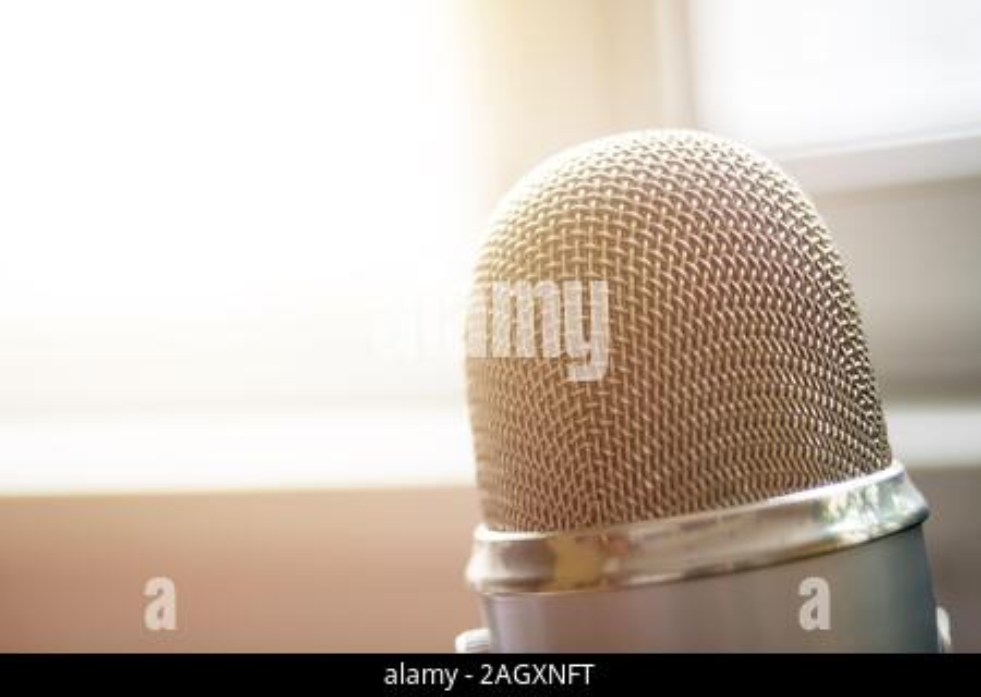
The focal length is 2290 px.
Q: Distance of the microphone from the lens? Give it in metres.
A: 0.573 meters
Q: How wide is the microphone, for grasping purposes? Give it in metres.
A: 0.105 meters
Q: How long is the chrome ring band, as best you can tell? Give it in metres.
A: 0.116 meters
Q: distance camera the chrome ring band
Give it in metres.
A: 0.566 meters
